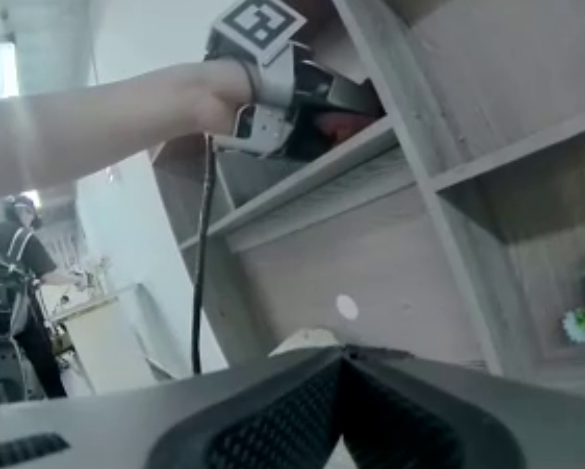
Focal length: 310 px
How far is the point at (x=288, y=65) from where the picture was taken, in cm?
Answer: 25.8 cm.
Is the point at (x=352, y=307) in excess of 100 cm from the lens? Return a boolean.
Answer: False
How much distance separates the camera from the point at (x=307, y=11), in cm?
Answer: 35.7 cm.
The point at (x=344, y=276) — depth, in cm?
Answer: 54.6 cm.
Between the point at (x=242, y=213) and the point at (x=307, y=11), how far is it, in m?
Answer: 0.303 m.
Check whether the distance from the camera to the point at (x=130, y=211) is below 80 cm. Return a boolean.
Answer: False
